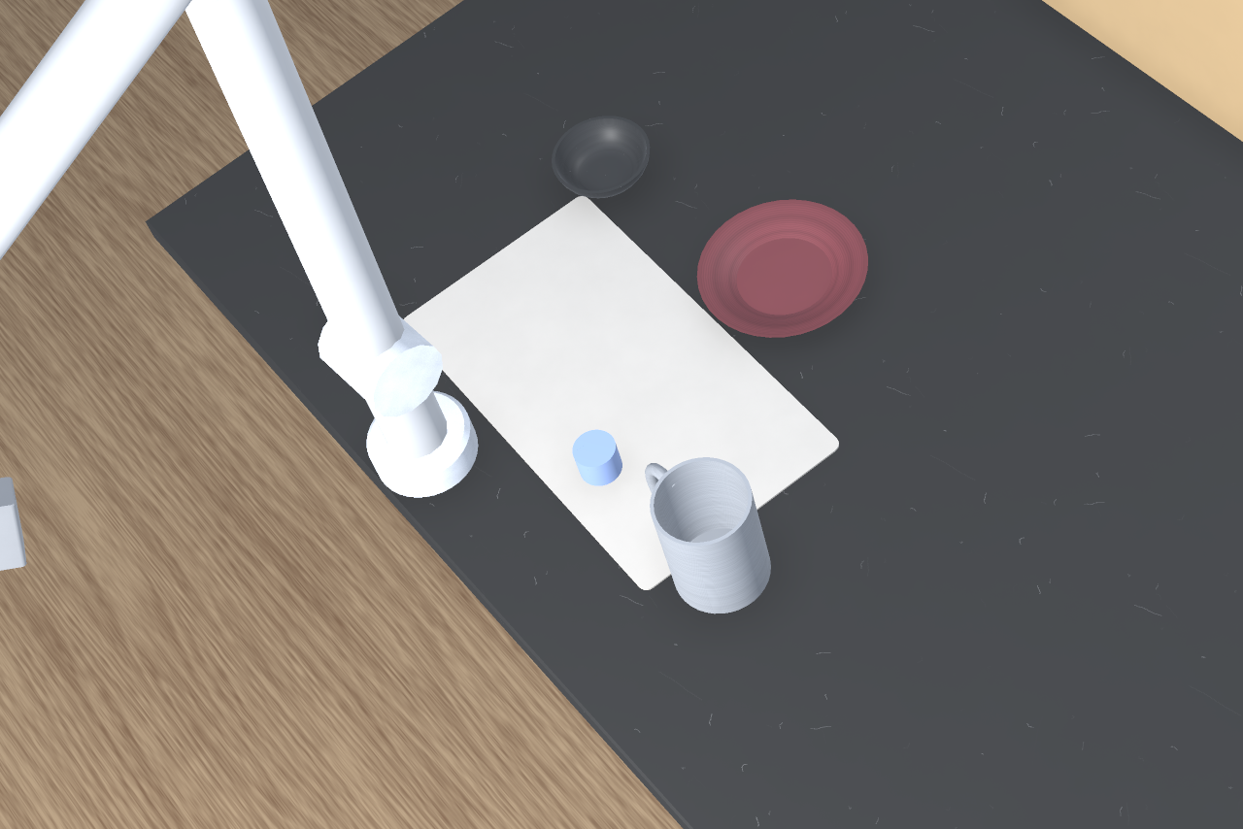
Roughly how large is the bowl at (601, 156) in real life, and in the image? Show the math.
Physical size ≈ 8.6 cm
Edges: (552, 156), (648, 156)
Size in the image = 648 - 552 = 96 px
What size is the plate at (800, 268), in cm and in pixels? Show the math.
Physical size ≈ 14.5 cm
Edges: (697, 268), (867, 268)
Size in the image = 867 - 697 = 170 px
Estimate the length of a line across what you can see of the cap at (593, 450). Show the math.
Physical size ≈ 4.5 cm
Edges: (587, 431), (606, 483)
Size in the image = sqrt((606 - 587)^2 + (483 - 431)^2) = 55 px
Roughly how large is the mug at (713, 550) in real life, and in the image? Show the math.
Physical size ≈ 12.6 cm
Edges: (689, 459), (730, 611)
Size in the image = sqrt((730 - 689)^2 + (611 - 459)^2) = 157 px
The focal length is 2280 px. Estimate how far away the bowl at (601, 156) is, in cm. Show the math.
Depth = focal length * physical size / size in the image = 2280 * 8.6 / 96 = 204.2 cm
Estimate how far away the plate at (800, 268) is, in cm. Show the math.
Depth = focal length * physical size / size in the image = 2280 * 14.5 / 170 = 194.5 cm
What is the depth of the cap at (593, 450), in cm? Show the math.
Depth = focal length * physical size / size in the image = 2280 * 4.5 / 55 = 186.5 cm
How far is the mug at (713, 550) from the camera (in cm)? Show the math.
Depth = focal length * physical size / size in the image = 2280 * 12.6 / 157 = 183.0 cm
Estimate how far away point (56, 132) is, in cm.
142.4
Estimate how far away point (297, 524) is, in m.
2.703
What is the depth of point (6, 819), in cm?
255.5
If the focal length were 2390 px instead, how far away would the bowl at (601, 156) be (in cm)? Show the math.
Depth = focal length * physical size / size in the image = 2390 * 8.6 / 96 = 214.1 cm
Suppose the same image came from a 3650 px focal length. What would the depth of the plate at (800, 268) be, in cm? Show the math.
Depth = focal length * physical size / size in the image = 3650 * 14.5 / 170 = 311.3 cm
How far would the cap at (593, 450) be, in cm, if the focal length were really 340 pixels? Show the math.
Depth = focal length * physical size / size in the image = 340 * 4.5 / 55 = 27.8 cm
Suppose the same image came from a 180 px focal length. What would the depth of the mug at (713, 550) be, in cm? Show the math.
Depth = focal length * physical size / size in the image = 180 * 12.6 / 157 = 14.4 cm
